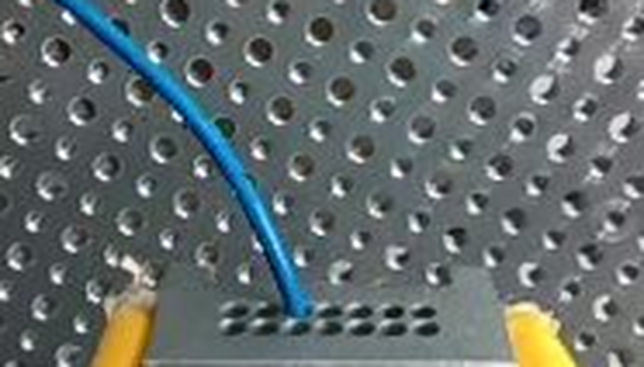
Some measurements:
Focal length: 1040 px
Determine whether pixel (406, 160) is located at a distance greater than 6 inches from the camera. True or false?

True.

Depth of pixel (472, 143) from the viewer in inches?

About 13.1 inches.

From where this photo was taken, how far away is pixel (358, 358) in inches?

About 4.5 inches.

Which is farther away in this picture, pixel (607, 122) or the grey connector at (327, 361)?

Pixel (607, 122).

